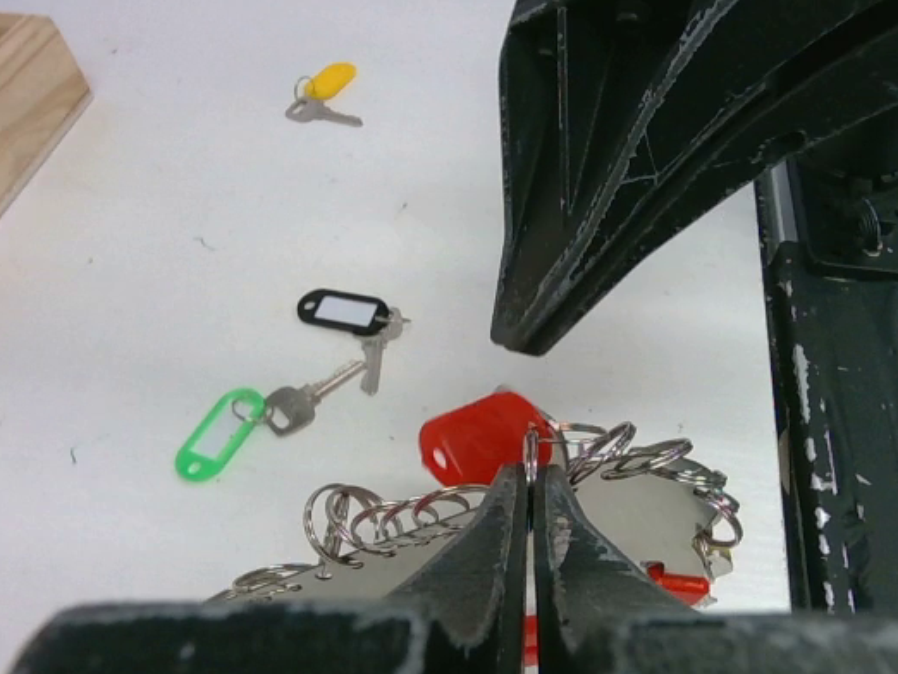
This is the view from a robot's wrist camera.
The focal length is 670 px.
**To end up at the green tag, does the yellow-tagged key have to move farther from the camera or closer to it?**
Closer.

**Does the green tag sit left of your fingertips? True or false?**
True.

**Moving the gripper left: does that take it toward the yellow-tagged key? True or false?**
True.

